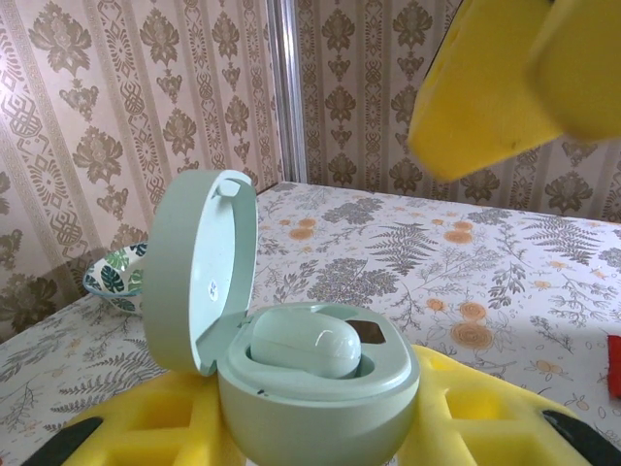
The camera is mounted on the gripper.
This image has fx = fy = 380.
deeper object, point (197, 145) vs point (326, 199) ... Point (326, 199)
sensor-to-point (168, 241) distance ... 2 inches
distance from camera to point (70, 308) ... 18 inches
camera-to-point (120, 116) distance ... 20 inches
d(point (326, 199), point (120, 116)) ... 15 inches
